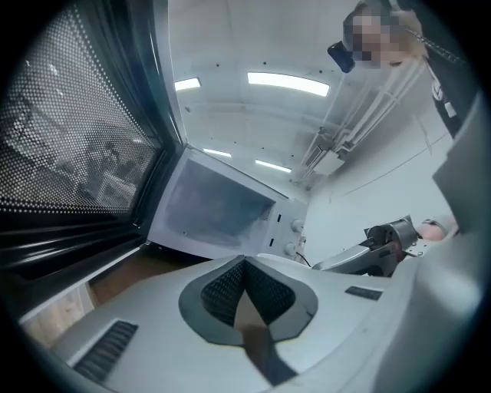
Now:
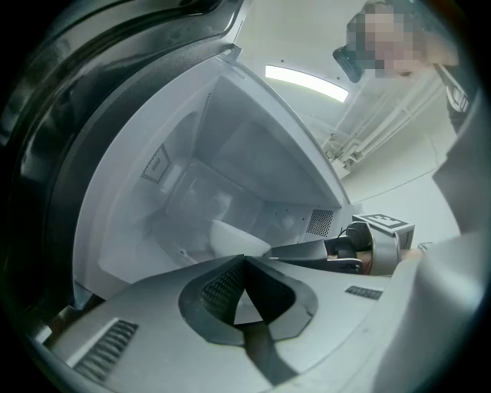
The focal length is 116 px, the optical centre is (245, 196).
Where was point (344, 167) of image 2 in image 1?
[339, 157]
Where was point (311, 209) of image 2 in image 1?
[262, 205]
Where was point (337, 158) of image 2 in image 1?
[330, 149]
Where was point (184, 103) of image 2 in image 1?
[178, 175]
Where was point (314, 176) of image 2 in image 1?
[244, 188]
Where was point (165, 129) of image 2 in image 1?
[174, 185]
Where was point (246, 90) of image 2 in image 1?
[199, 162]
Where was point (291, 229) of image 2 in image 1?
[252, 218]
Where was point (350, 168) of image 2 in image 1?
[345, 157]
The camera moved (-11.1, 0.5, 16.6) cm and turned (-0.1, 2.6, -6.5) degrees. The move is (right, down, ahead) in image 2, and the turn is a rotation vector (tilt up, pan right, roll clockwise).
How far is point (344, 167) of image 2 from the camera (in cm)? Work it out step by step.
Same point in image 1: (339, 157)
Lens distortion: too large to triangulate
Depth: about 214.5 cm
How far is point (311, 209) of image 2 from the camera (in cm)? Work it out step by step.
Same point in image 1: (262, 205)
Lens distortion: too large to triangulate
Depth: about 24.1 cm
